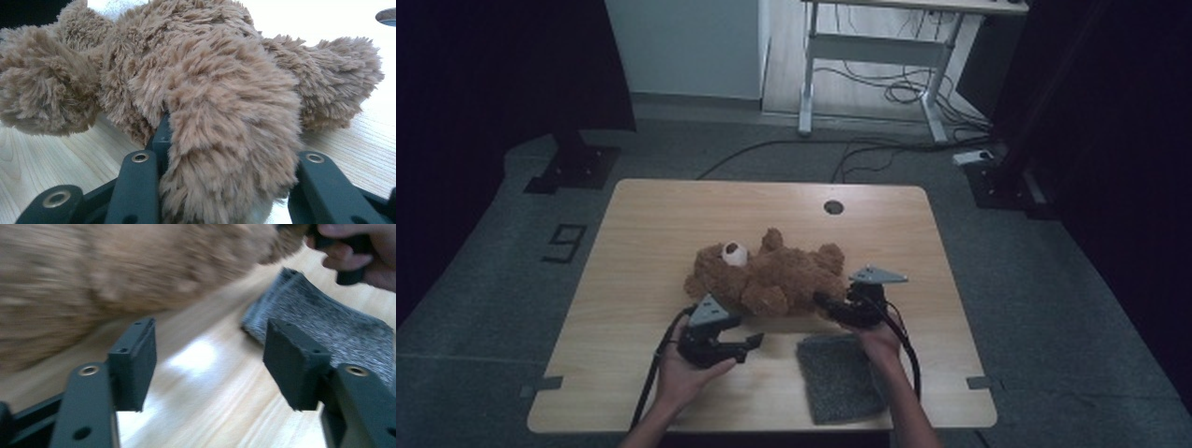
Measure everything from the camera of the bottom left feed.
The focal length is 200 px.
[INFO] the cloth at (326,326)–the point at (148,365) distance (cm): 22
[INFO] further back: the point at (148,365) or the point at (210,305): point at (210,305)
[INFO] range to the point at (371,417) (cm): 5
